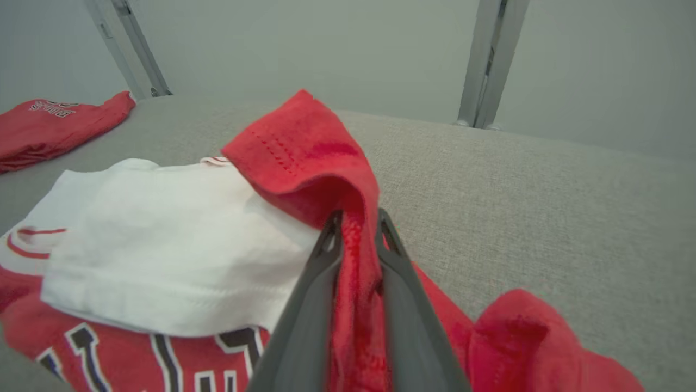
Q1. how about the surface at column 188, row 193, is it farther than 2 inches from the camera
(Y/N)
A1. Y

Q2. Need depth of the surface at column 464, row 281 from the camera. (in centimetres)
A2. 15.3 centimetres

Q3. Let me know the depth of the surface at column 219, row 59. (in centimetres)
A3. 75.7 centimetres

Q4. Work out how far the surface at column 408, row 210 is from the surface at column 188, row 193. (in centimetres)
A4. 13.9 centimetres

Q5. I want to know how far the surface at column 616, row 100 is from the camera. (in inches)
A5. 17.4 inches

